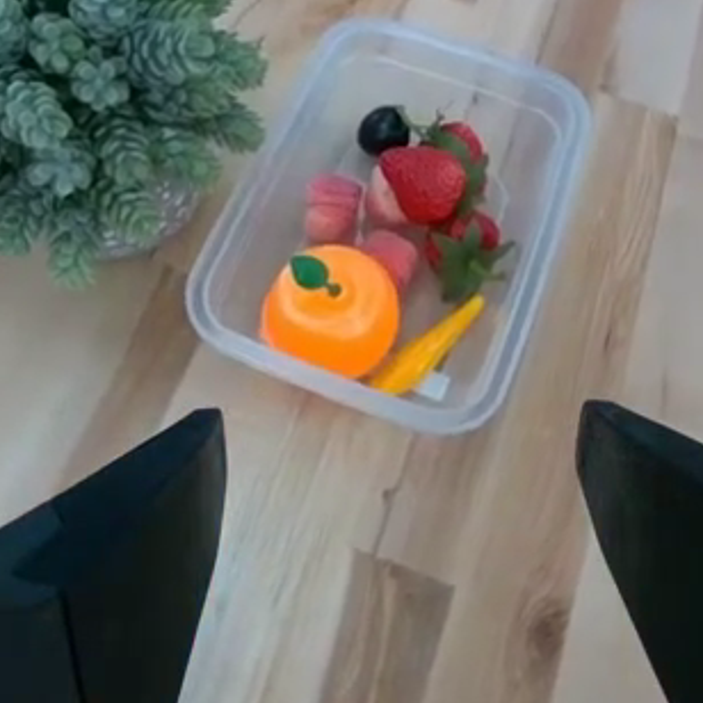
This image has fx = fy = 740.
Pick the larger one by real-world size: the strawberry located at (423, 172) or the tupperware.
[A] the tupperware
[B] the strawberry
[A]
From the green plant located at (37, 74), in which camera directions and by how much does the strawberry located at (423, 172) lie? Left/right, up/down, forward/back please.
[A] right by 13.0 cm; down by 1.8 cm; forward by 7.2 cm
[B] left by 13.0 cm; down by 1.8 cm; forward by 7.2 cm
[A]
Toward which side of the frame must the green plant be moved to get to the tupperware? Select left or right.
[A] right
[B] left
[A]
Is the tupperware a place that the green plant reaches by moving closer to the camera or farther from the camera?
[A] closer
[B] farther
[B]
